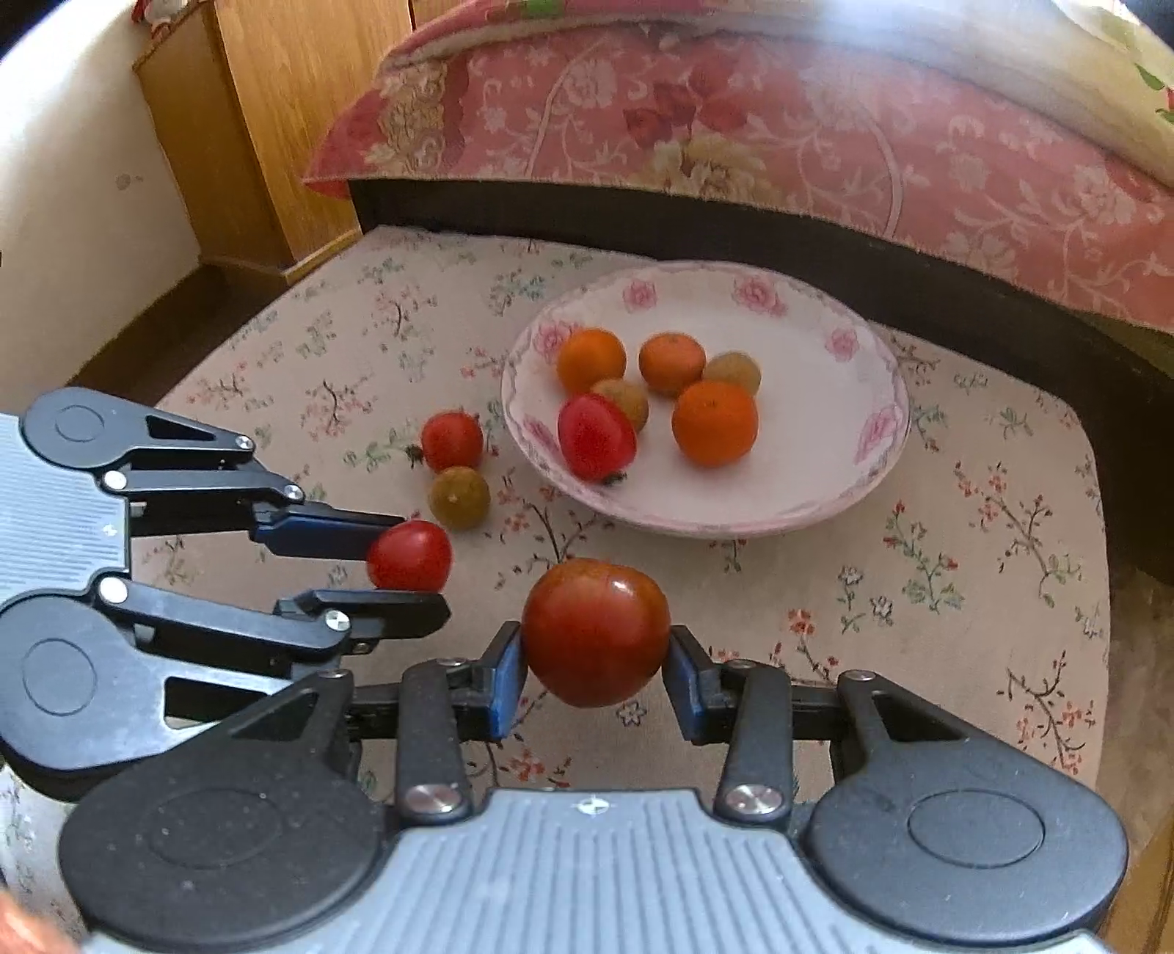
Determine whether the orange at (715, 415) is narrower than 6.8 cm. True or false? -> true
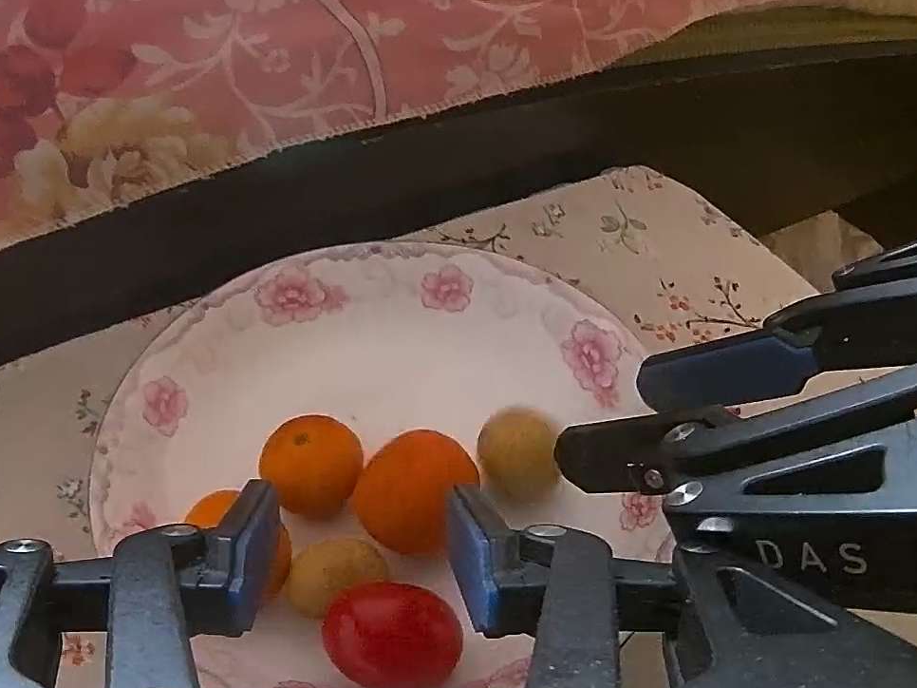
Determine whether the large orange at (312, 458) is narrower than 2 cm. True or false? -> false
